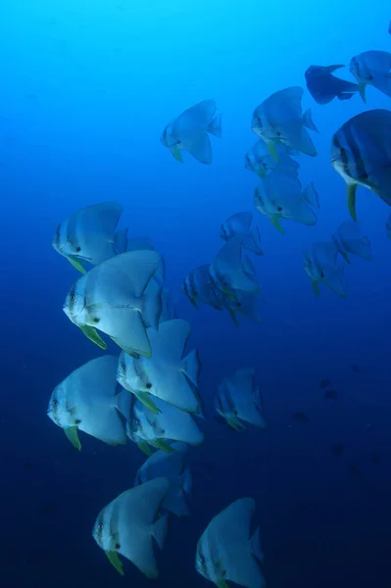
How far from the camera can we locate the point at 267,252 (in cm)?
2739

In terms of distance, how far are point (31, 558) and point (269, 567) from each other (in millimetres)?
3386

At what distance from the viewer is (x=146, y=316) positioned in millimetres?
2197

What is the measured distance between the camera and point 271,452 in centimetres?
930

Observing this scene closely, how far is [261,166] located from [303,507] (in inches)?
242

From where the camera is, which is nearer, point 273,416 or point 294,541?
point 294,541

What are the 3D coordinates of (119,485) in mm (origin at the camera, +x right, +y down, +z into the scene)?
(-1282, 3213, 8023)

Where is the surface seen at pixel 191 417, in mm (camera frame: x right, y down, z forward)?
(-22, 703, 2715)

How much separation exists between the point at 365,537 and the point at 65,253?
7051 mm

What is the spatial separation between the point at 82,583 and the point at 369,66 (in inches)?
268

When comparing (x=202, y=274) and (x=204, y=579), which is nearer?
(x=202, y=274)

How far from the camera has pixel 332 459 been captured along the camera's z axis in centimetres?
927

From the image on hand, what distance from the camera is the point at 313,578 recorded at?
673cm

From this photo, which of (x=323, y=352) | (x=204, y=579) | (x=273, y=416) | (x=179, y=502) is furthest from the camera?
(x=323, y=352)

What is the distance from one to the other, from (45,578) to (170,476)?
4.75m

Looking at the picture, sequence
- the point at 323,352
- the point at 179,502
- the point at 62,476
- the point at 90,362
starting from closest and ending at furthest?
the point at 90,362
the point at 179,502
the point at 62,476
the point at 323,352

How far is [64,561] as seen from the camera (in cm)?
670

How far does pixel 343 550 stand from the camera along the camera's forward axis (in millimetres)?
7250

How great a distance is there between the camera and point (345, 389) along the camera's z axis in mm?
11984

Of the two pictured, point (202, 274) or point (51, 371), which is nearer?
point (202, 274)

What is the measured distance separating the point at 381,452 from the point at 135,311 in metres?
9.03

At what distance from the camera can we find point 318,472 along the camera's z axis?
888 cm

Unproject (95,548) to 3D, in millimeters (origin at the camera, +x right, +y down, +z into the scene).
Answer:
(-1415, 3600, 6773)
